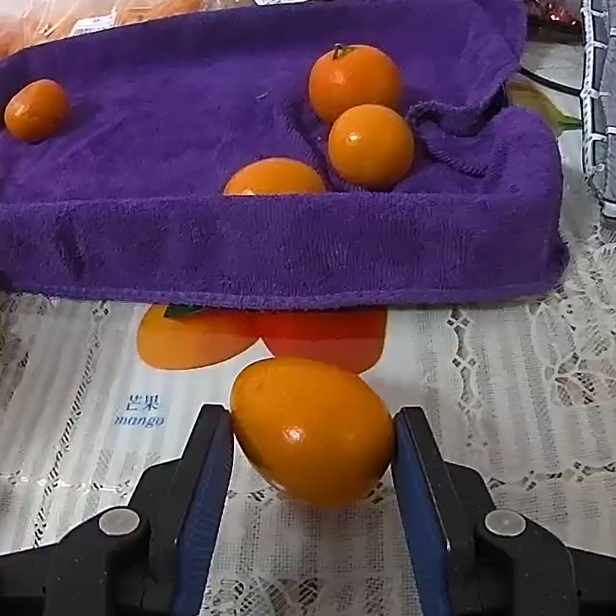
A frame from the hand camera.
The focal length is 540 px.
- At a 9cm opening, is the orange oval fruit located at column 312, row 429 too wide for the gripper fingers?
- no
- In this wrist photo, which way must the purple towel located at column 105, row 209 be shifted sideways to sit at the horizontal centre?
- right
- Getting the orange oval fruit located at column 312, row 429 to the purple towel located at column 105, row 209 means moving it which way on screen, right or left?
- left
